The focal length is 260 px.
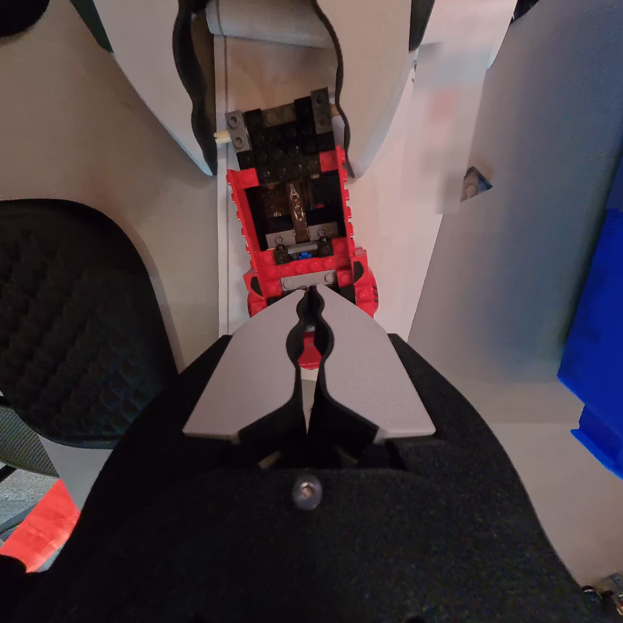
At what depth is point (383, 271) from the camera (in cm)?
16.1

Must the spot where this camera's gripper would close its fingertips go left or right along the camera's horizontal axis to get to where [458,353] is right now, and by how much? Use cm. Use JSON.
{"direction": "right", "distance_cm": 10.1}

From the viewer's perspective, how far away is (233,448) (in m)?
0.061

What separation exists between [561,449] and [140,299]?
1.063 feet

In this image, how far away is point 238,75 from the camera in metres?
0.128

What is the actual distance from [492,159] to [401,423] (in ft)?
0.481

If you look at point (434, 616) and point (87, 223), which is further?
point (87, 223)

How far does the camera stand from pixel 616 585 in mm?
245

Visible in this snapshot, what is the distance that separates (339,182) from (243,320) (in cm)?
10.4

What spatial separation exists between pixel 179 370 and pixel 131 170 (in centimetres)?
13.4

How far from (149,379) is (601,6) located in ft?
0.996

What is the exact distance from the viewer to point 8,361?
7.04 inches

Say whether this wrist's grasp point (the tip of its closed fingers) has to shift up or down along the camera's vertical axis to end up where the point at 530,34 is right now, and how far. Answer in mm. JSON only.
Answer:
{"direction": "up", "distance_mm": 114}

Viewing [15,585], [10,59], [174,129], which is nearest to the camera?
[174,129]

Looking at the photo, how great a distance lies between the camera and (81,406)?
0.191 meters

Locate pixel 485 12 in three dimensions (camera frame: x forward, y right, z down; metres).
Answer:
(0.106, 0.071, -0.121)

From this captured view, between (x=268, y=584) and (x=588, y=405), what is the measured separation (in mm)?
192

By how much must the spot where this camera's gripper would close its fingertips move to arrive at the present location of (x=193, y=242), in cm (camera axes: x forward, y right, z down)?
(1.8, -7.2, -3.3)

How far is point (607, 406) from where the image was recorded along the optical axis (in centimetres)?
13.3

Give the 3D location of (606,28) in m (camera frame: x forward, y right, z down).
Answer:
(0.115, 0.129, -0.124)

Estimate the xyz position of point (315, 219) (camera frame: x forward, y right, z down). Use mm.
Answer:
(143, 2, -50)

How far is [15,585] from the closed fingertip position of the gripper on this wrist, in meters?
0.293

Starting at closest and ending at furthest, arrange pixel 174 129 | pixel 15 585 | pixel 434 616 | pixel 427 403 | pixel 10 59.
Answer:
pixel 434 616, pixel 427 403, pixel 174 129, pixel 10 59, pixel 15 585

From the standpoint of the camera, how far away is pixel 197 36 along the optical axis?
124mm

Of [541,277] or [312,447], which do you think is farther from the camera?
[312,447]

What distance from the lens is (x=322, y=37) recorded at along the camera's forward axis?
0.119 m
